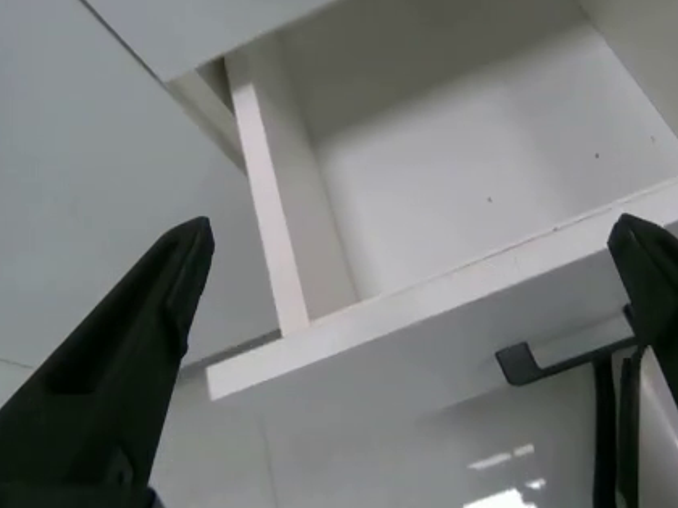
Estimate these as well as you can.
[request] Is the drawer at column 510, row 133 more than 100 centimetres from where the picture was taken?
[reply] Nope.
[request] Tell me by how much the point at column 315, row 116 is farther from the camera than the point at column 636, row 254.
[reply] I'd say 42.3 centimetres.
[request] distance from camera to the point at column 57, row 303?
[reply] About 54.3 centimetres.
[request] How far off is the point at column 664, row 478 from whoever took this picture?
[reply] Looks like 48.3 centimetres.
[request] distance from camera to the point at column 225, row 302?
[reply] The depth is 60.3 centimetres.
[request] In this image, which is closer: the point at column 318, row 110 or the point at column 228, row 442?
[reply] Going with the point at column 318, row 110.
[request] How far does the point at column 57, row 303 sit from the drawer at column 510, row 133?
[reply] approx 46.8 centimetres
